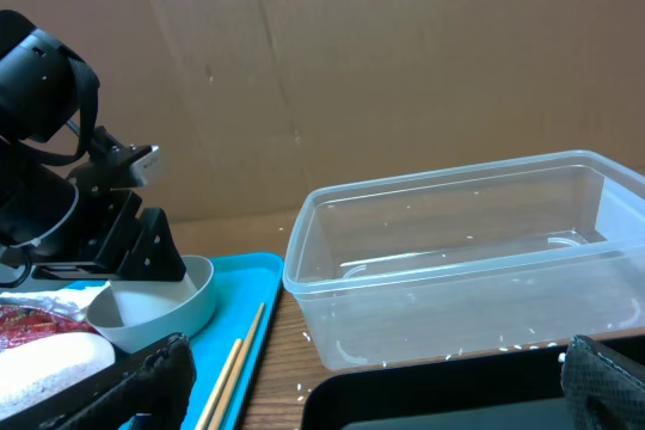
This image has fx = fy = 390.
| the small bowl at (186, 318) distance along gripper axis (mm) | 227 |
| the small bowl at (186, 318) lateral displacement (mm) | left: 186 |
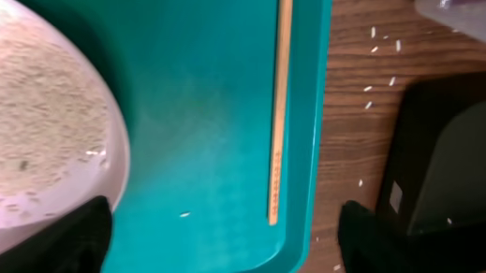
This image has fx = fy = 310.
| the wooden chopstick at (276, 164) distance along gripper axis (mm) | 105 |
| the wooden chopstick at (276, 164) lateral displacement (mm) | right: 36 |
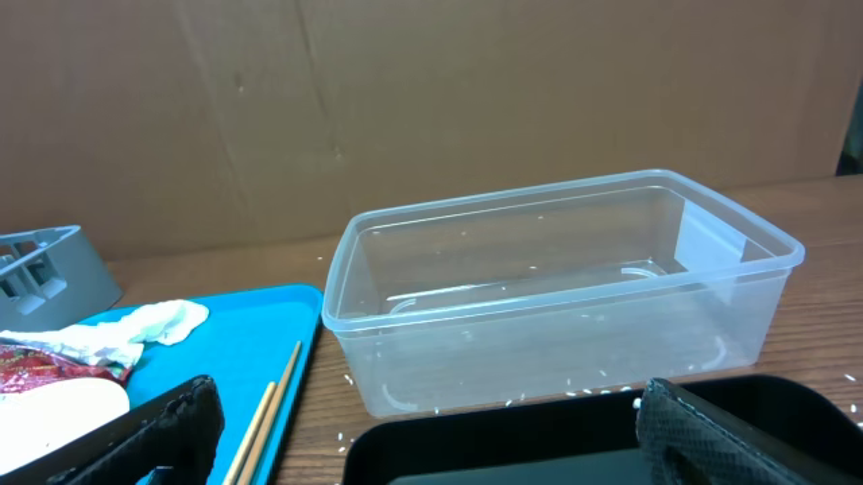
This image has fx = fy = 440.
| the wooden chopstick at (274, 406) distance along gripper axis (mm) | 186 |
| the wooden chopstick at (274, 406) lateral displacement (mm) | left: 122 |
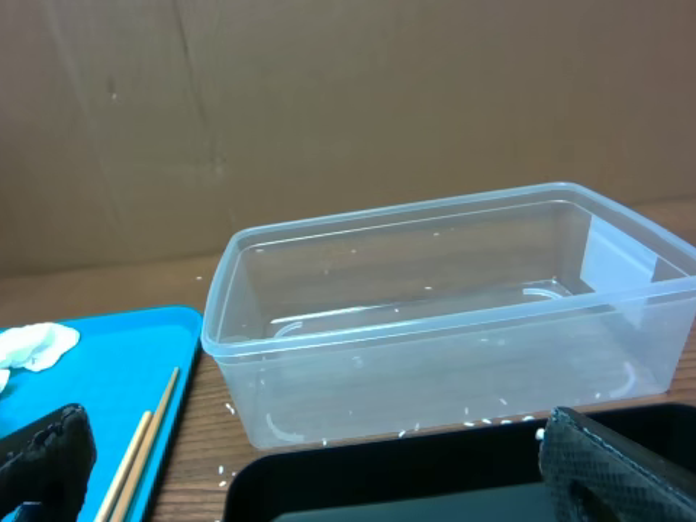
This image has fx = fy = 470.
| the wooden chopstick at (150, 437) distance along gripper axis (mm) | 186 |
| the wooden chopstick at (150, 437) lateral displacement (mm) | left: 122 |
